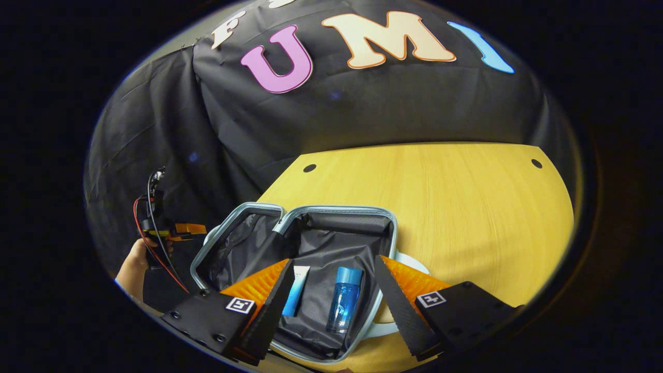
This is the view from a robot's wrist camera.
The image puts the blue bottle located at 343,299 at a depth of 20.8 cm.
The wooden tabletop located at 466,207 sits 28.4 cm from the camera.
As far as I can tell, the spot at pixel 253,208 is 44.3 cm from the camera.
Between the wooden tabletop located at 466,207 and the spot at pixel 443,96, the distance is 41.5 cm.
The straight-line distance between the blue bottle located at 343,299 and the tube located at 295,291 is 9.9 cm.
The distance between the lens and the spot at pixel 443,96 is 37.3 cm.
